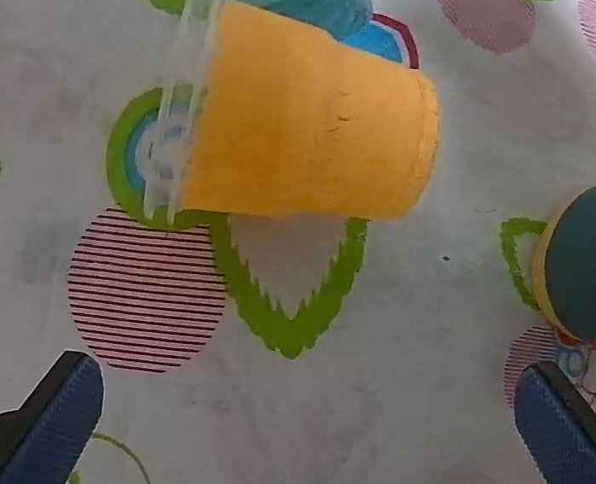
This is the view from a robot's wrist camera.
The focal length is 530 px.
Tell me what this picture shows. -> A yellow-orange cup with a clear rim lies on its side on a patterned cloth, with a dark teal round object at the right and two gripper fingers at the lower edges.
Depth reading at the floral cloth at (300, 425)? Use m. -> About 0.179 m
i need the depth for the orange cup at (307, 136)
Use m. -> About 0.138 m
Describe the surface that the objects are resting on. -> The objects are on a whitish cloth printed with colourful shapes, including green outlines and striped pink circles.
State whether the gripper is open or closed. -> It is open.
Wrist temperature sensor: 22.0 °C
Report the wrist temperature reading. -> 22.0 °C
